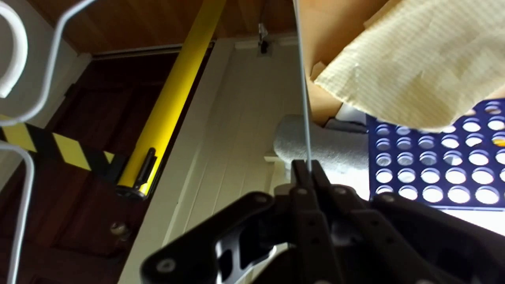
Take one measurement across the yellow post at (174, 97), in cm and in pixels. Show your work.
Real size: about 6.3 cm
Edges: (161, 91), (184, 102)
Size in the image = sqrt((184 - 161)^2 + (102 - 91)^2) = 25 px
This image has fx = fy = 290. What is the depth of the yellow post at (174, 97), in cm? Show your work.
Distance from the camera = focal length * real size / size in the image = 290 * 6.3 / 25 = 73.1 cm
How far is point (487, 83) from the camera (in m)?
0.488
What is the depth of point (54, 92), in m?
1.743
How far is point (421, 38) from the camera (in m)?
0.466
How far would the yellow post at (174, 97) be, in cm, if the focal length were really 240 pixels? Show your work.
Distance from the camera = focal length * real size / size in the image = 240 * 6.3 / 25 = 60.5 cm
